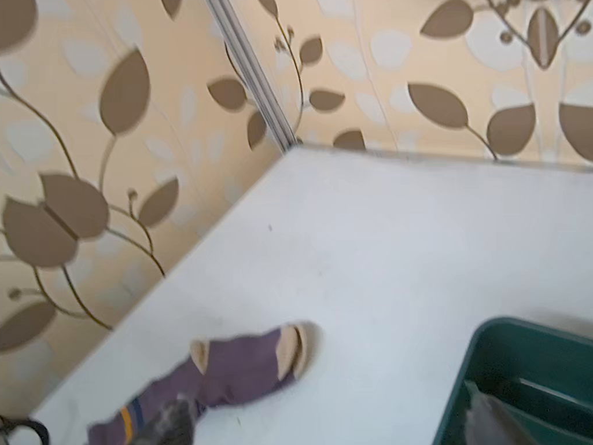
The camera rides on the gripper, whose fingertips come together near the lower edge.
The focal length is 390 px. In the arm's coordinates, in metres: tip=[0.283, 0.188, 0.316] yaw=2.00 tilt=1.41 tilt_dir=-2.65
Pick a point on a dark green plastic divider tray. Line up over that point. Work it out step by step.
Dark green plastic divider tray: at (440, 439)
Going straight down, the gripper lands: below the image
Gap right in the image ≈ 0.004 m
Gap up in the image ≈ 0.086 m
Image right, in the arm's axes = (cos(yaw), sin(yaw)) = (cos(2.00), sin(2.00)) = (-0.416, 0.909)
Image up, in the arm's axes = (-sin(yaw), cos(yaw)) = (-0.909, -0.416)
Move = gap right × image right + gap up × image up = 0.004 × (-0.416, 0.909) + 0.086 × (-0.909, -0.416) = (-0.080, -0.032) m
Target = tip + move = (0.283, 0.188) + (-0.080, -0.032) = (0.203, 0.156) m
Distance to move = √((-0.080)² + (-0.032)²) = 0.086 m
Lined up to begin with (within 0.02 m)? 0.086 ≥ 0.02, so no
